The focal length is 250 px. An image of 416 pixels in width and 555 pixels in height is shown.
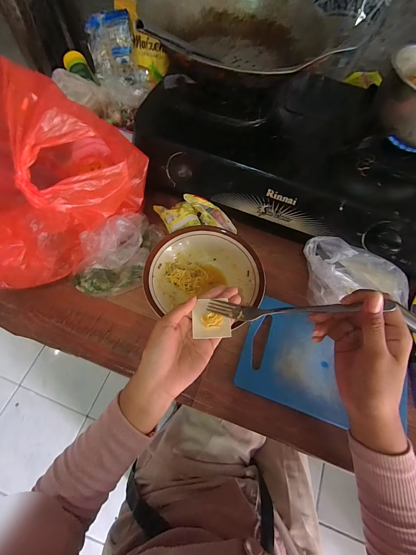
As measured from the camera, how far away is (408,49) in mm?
400

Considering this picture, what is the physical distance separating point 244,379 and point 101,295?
253 millimetres

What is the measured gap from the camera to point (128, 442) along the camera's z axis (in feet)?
0.88

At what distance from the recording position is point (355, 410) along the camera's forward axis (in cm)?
24.9

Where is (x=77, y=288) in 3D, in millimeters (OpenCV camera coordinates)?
(-202, 18, 395)

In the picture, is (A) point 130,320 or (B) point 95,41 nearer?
(A) point 130,320

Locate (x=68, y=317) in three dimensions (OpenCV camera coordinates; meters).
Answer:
(-0.212, 0.061, 0.387)

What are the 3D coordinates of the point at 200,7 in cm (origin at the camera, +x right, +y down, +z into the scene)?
(-1.3, -49.1, 46.2)

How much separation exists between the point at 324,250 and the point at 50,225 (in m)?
0.41

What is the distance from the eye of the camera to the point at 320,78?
0.57 meters

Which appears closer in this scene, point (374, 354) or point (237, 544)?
point (374, 354)

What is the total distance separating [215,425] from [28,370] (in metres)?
0.94

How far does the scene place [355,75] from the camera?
61.7cm

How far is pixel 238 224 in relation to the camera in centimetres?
50.9

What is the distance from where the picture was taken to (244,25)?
0.48 m

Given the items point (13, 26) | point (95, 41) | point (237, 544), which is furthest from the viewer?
point (13, 26)

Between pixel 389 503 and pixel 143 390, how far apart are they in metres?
0.26

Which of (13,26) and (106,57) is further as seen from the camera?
(13,26)

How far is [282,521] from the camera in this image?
1.237ft

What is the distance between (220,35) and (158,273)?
47.9cm

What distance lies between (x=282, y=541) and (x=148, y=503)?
0.19 meters

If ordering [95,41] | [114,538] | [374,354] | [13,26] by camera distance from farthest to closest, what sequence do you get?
1. [13,26]
2. [95,41]
3. [114,538]
4. [374,354]

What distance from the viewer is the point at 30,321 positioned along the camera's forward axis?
38.4cm
